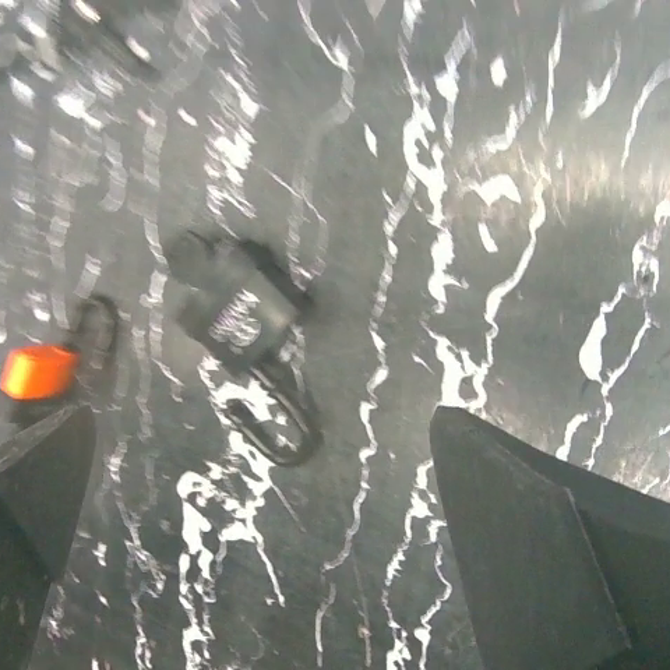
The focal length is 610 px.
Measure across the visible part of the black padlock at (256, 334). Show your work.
True size ≈ 12.6 cm
Edges: (205, 237), (316, 446)
Apparent size = sqrt((316 - 205)^2 + (446 - 237)^2) = 237 px
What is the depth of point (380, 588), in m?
0.32
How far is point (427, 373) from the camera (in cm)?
28.6
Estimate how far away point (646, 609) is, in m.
0.07
